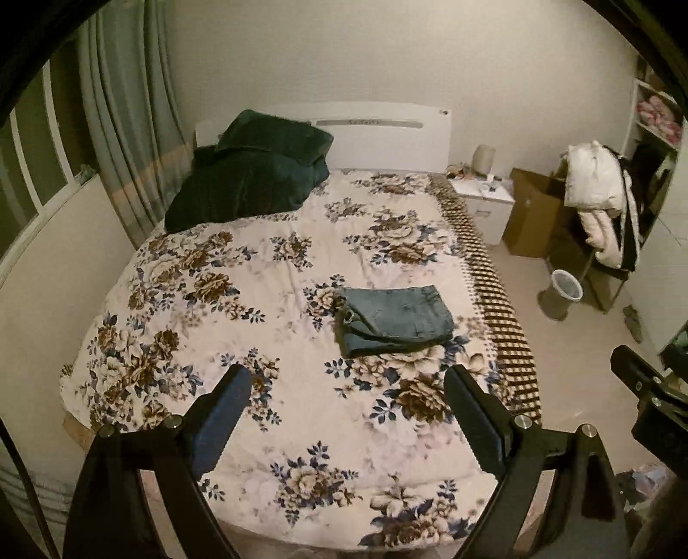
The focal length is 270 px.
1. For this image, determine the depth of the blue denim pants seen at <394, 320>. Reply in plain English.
718 mm or so.
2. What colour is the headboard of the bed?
The headboard is white.
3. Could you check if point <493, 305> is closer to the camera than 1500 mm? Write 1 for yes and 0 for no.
1
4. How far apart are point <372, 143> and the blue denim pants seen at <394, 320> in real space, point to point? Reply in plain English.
Roughly 1347 mm in a straight line.
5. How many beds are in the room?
There is one bed in the room.
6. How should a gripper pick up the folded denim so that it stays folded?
Grip all the layers together and lift gently.
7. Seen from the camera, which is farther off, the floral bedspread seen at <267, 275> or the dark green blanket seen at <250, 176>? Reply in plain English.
That would be the dark green blanket.
